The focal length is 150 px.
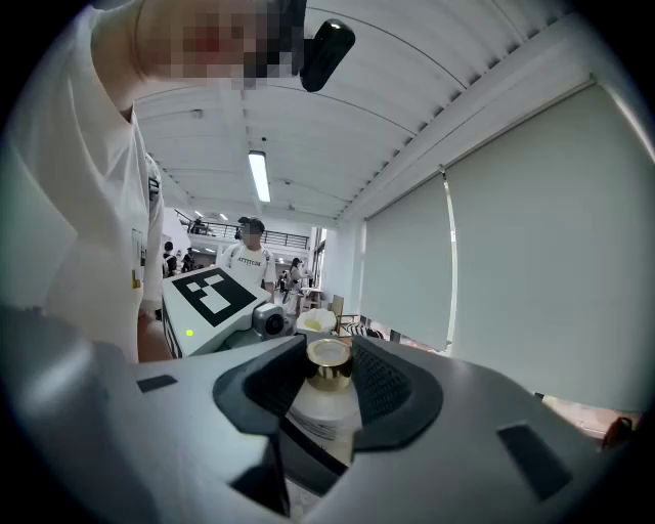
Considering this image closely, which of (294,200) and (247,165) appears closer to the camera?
(247,165)

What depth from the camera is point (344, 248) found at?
3.421 meters

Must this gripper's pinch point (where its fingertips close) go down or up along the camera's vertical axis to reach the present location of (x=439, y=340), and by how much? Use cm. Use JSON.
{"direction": "down", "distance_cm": 71.0}

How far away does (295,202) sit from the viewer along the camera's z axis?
10.702 ft

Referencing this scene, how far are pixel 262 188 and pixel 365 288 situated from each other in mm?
2401

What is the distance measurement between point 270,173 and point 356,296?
2669 millimetres

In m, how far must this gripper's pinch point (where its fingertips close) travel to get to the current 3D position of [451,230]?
1.674

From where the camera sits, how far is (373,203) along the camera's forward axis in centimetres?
248.6

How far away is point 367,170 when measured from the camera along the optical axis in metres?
2.110

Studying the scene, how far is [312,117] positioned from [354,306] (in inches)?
115.62

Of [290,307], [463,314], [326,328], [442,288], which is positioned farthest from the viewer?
[290,307]

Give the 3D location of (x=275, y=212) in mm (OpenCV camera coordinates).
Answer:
(-1309, -1153, 3552)

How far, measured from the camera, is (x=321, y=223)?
3845 millimetres

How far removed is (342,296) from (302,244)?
2498 mm

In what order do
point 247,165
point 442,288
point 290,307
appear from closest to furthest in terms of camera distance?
point 442,288 < point 247,165 < point 290,307

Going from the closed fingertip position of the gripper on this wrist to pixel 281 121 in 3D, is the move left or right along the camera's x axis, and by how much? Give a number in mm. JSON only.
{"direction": "left", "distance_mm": 531}

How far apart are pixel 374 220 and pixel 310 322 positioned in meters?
2.517

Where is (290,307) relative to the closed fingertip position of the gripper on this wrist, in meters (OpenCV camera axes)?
(-1.073, 1.235, 3.932)

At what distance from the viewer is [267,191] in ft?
7.498

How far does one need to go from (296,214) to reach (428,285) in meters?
3.204

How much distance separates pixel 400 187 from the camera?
1.915 m

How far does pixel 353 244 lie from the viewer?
117.25 inches

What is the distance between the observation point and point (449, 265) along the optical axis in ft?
4.095

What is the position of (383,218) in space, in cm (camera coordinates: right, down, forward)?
(87.5, -68.5, 243.8)

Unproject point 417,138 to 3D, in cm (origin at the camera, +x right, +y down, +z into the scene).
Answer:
(96.5, -134.8, 133.0)

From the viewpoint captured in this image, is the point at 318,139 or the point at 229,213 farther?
the point at 229,213

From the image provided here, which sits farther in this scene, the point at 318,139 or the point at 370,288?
the point at 370,288
